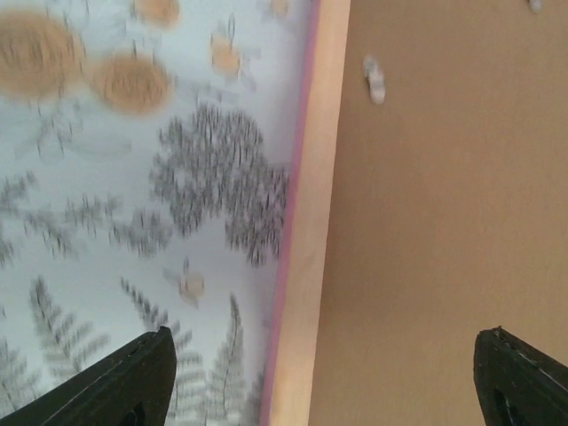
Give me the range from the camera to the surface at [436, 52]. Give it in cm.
Approximately 20.9 cm.
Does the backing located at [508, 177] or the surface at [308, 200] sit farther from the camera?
The backing located at [508, 177].
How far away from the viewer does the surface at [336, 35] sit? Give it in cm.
Approximately 19.4 cm.
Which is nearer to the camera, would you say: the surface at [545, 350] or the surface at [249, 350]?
The surface at [249, 350].
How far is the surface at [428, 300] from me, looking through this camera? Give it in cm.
Approximately 18.1 cm.
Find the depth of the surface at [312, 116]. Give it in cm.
Approximately 18.3 cm.
